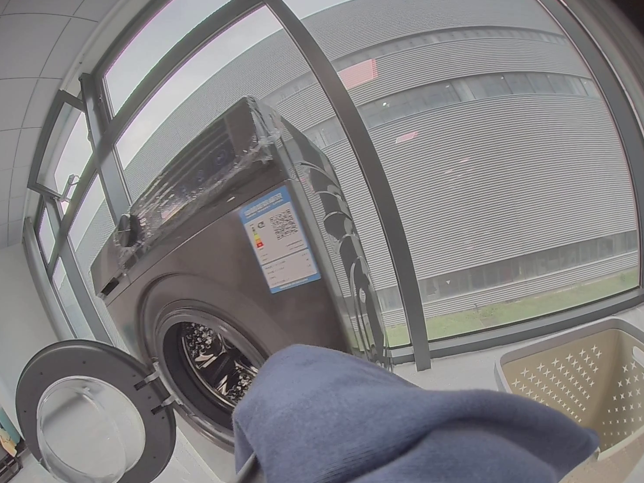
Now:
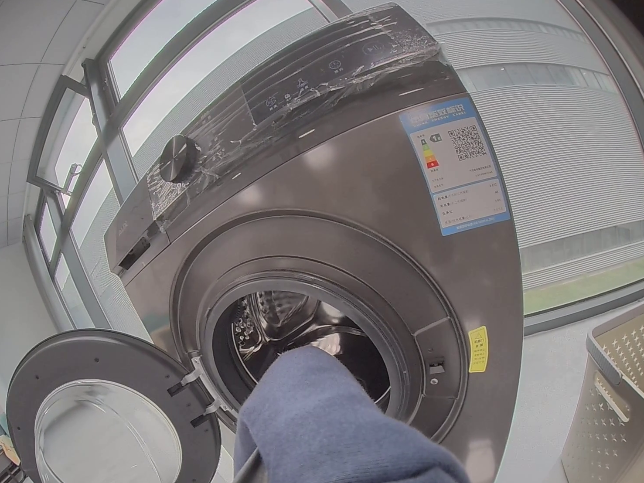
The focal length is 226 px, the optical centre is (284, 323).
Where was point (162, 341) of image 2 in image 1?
[132, 348]
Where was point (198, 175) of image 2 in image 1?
[139, 245]
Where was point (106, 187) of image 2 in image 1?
[99, 199]
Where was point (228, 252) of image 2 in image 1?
[164, 294]
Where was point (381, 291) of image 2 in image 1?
[248, 326]
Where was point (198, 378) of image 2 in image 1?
[157, 378]
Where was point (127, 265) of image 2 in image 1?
[106, 293]
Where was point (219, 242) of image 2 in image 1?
[158, 287]
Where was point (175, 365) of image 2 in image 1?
[141, 367]
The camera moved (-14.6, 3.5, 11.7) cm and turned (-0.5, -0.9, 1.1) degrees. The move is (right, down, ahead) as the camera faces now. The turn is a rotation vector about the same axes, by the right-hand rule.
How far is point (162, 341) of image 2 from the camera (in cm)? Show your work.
Same point in image 1: (132, 348)
Lens distortion: too large to triangulate
Depth by eye: about 42.3 cm
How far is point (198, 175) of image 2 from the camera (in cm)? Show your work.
Same point in image 1: (139, 245)
Lens distortion: too large to triangulate
Depth by eye: about 22.1 cm
